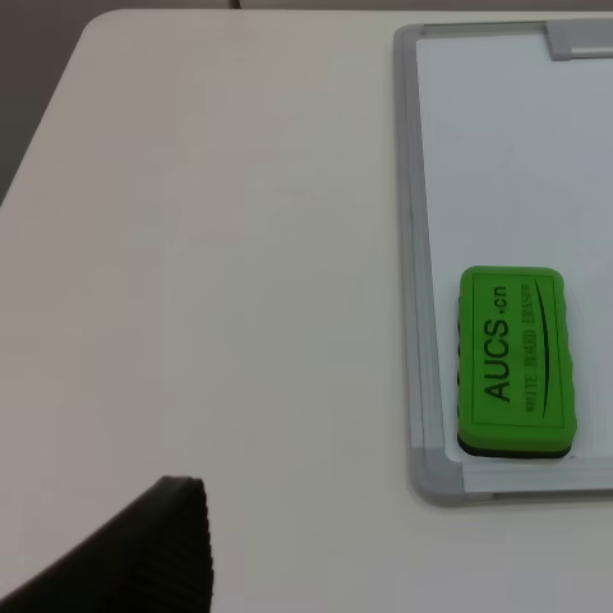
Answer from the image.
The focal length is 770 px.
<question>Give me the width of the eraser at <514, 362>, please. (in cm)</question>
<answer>5.8 cm</answer>
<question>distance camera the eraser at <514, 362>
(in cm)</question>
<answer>40.4 cm</answer>
